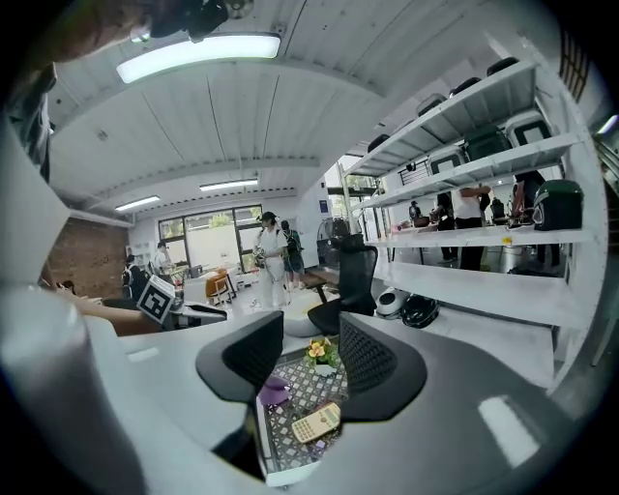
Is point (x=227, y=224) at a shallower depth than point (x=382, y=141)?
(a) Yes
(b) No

b

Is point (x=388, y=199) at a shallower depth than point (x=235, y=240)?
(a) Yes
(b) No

a

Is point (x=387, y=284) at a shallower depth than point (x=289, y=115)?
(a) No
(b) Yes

b

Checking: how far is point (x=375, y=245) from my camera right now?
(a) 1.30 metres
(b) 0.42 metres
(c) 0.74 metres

a

